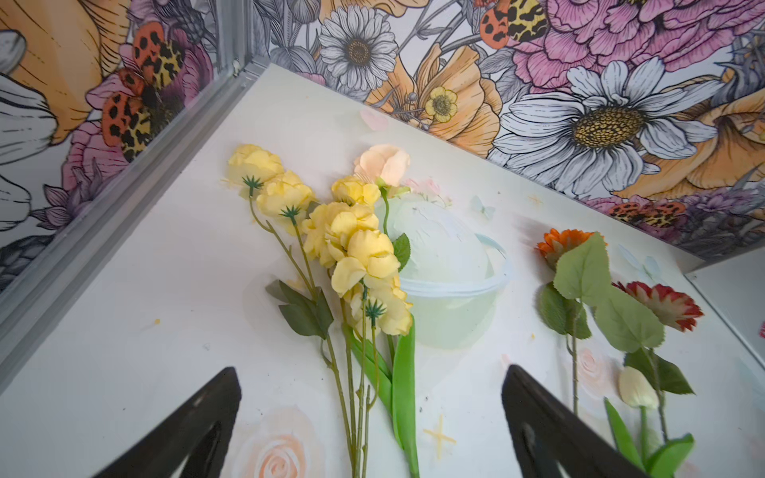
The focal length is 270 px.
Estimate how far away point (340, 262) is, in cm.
20.8
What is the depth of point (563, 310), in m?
0.36
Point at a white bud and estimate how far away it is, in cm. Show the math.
Pixel: (636, 390)
Edges: (622, 400), (648, 382)
Span in the image = sqrt((648 - 622)**2 + (400 - 382)**2) = 32 px
Actual span ~ 3.6 cm
Depth = focal length * actual span / span in the image = 270 * 3.6 / 32 = 30.4 cm
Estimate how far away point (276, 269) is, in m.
0.27
